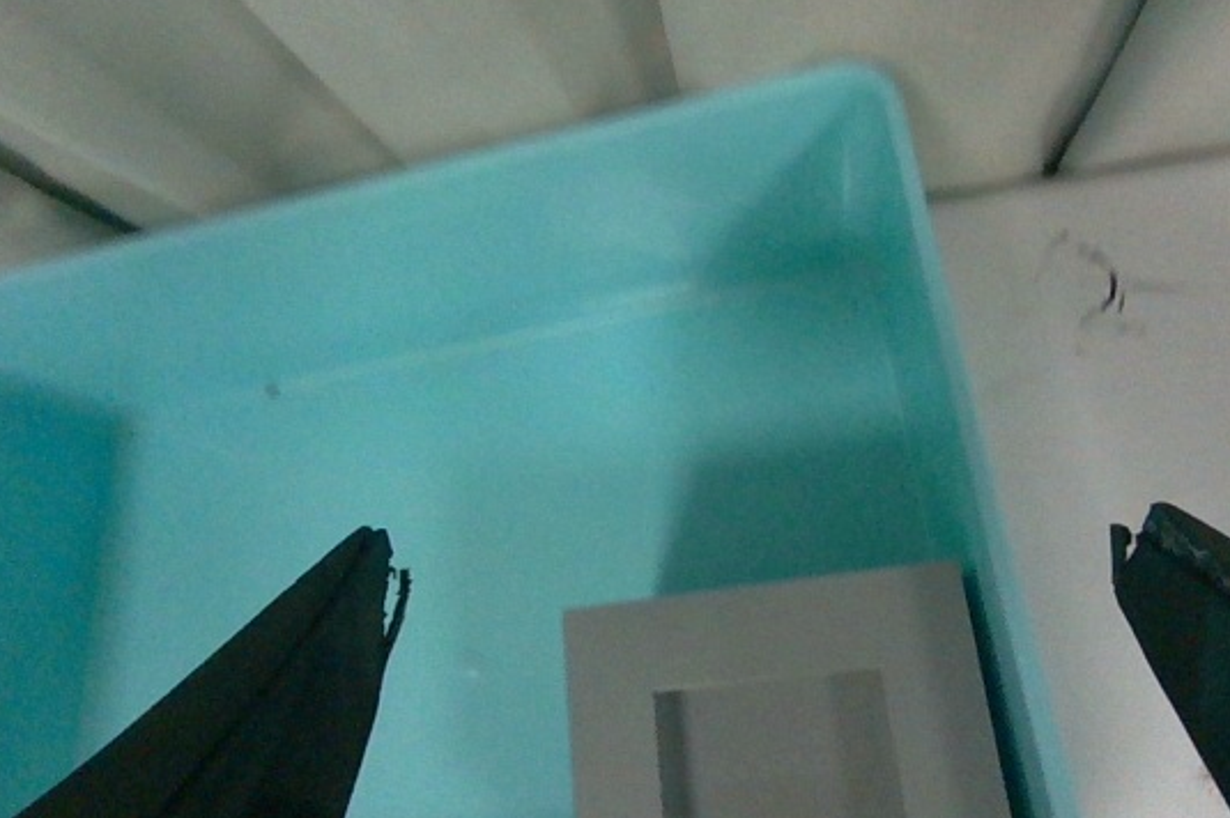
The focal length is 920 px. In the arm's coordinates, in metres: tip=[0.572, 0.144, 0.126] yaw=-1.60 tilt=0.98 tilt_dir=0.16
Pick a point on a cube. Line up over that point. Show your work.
Cube: at (775, 731)
Going straight down, the gripper lands at: (819, 640)
Gap right in the image ≈ -0.011 m
Gap up in the image ≈ -0.017 m
Image right, in the arm's axes = (cos(yaw), sin(yaw)) = (cos(-1.60), sin(-1.60)) = (-0.029, -1.000)
Image up, in the arm's axes = (-sin(yaw), cos(yaw)) = (1.000, -0.029)
Move = gap right × image right + gap up × image up = -0.011 × (-0.029, -1.000) + (-0.017) × (1.000, -0.029) = (-0.017, 0.011) m
New position = tip + move = (0.572, 0.144) + (-0.017, 0.011) = (0.555, 0.155) m
Distance to move = √((-0.017)² + 0.011²) = 0.02025 m
Lined up to begin with (within 0.02 m)? 0.02025 ≥ 0.02, so no
